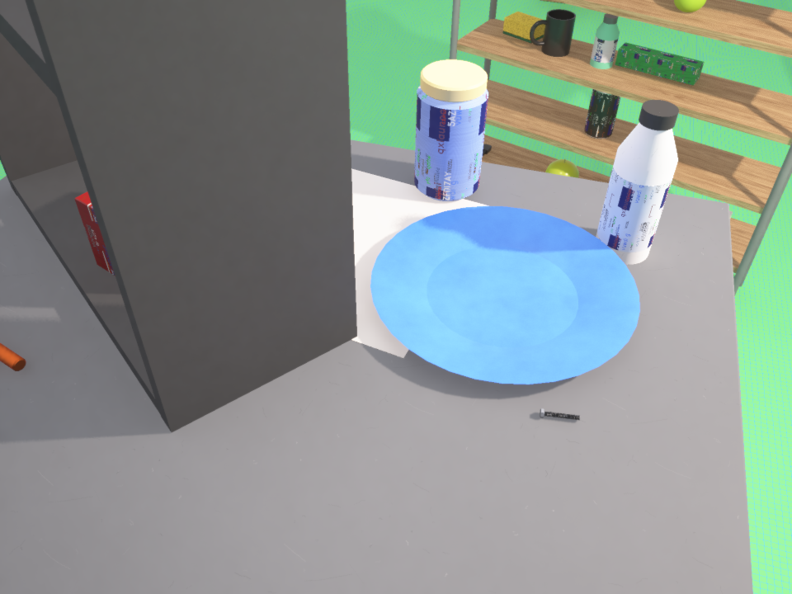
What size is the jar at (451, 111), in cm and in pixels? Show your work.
Real size ≈ 13.8 cm
Opposite edges: (449, 201), (453, 60)
Size in the image = sqrt((453 - 449)^2 + (201 - 60)^2) = 141 px
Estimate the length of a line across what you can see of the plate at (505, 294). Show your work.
Real size ≈ 23.3 cm
Opposite edges: (371, 272), (637, 317)
Size in the image = sqrt((637 - 371)^2 + (317 - 272)^2) = 270 px
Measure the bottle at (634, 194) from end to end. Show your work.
Real size ≈ 14.5 cm
Opposite edges: (616, 254), (664, 101)
Size in the image = sqrt((664 - 616)^2 + (254 - 101)^2) = 160 px
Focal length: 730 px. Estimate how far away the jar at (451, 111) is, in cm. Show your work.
Distance = focal length * real size / size in the image = 730 * 13.8 / 141 = 71.4 cm
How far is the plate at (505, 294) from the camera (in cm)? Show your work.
Distance = focal length * real size / size in the image = 730 * 23.3 / 270 = 63.0 cm
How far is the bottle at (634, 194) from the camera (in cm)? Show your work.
Distance = focal length * real size / size in the image = 730 * 14.5 / 160 = 66.2 cm
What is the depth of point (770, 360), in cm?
167.8
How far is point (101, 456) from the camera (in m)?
0.524
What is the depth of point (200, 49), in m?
0.388
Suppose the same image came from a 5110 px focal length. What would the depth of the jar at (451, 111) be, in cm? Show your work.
Distance = focal length * real size / size in the image = 5110 * 13.8 / 141 = 500.1 cm
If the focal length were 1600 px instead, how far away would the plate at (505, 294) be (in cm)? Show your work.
Distance = focal length * real size / size in the image = 1600 * 23.3 / 270 = 138.1 cm
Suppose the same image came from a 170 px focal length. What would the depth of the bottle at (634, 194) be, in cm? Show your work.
Distance = focal length * real size / size in the image = 170 * 14.5 / 160 = 15.4 cm
